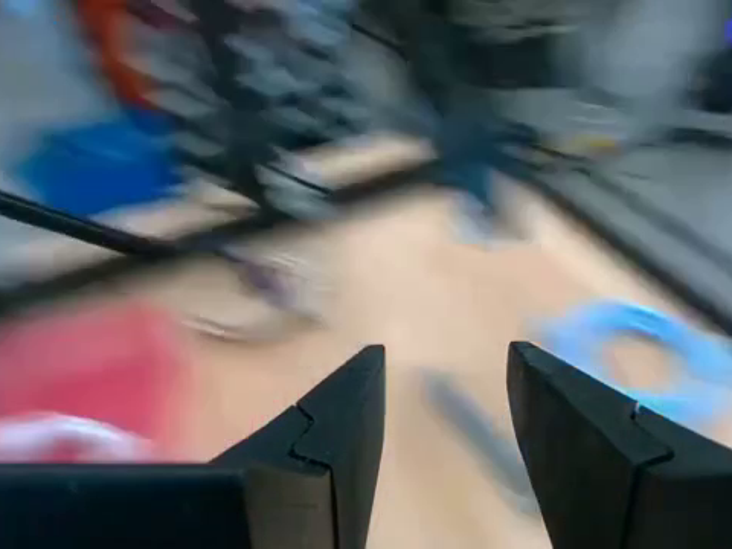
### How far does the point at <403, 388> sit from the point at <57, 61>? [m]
2.696 m

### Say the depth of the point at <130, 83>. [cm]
240.4 cm

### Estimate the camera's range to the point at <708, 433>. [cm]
39.2 cm

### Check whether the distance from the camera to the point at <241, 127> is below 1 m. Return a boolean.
true

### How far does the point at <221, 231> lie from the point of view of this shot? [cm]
68.7 cm

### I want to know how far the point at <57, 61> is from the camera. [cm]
241.0 cm

